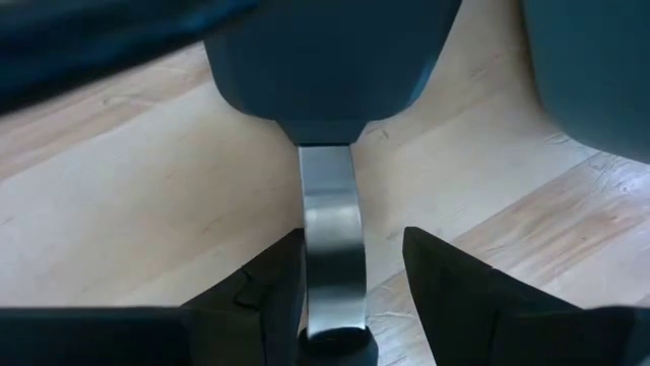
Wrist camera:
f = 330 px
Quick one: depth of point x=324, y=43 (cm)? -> ~8.5 centimetres
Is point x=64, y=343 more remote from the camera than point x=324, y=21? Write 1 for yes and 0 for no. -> 0
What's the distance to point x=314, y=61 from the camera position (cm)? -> ~8.7 centimetres
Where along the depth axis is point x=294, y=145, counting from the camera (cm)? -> ~10.3 centimetres
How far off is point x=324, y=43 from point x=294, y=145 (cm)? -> ~3.2 centimetres
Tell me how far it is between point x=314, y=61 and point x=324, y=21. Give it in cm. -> ~1.0 centimetres
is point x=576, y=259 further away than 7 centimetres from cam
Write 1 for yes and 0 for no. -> 1
